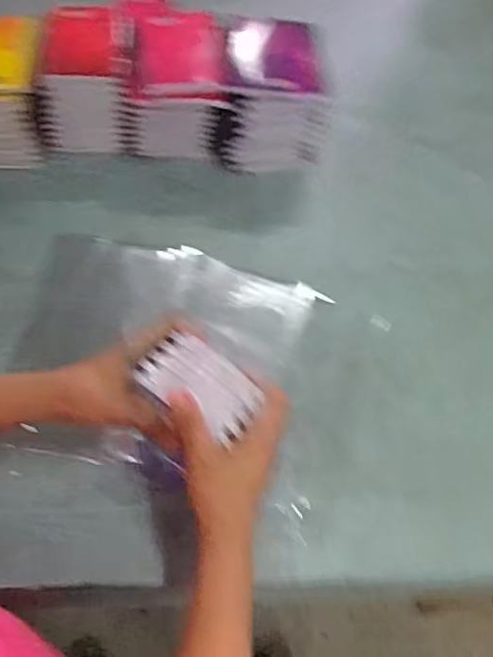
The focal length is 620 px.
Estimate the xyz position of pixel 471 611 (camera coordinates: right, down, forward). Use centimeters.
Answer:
(46.2, 58.6, 128.4)

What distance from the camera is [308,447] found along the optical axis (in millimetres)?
583

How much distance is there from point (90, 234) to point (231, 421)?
0.371 m

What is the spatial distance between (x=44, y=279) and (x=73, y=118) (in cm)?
20.9

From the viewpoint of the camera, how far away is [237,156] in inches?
30.95

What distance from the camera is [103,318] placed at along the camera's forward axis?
2.203ft

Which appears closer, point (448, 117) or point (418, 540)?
point (418, 540)

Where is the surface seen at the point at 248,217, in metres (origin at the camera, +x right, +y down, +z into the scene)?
(0.001, -0.130, 0.730)

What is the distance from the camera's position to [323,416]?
61.1 centimetres

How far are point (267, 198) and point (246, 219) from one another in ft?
0.136

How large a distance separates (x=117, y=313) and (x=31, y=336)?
3.81 inches

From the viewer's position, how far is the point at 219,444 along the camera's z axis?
43.9 centimetres

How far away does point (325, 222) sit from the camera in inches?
28.73

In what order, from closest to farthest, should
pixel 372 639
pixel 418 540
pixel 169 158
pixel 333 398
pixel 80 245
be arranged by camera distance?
pixel 418 540 < pixel 333 398 < pixel 80 245 < pixel 169 158 < pixel 372 639

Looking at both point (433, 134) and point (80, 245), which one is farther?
point (433, 134)

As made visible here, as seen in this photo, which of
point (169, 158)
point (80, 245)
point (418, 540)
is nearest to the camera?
point (418, 540)

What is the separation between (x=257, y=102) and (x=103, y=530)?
0.491 metres

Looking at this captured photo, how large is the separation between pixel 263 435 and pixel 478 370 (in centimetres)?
32.5

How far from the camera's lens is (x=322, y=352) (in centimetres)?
65.5

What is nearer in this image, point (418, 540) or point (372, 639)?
point (418, 540)

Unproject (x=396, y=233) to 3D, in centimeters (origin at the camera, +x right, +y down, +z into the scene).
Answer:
(17.4, -11.0, 73.7)

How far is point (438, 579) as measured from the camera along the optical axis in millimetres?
517

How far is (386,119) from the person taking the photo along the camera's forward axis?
2.665ft
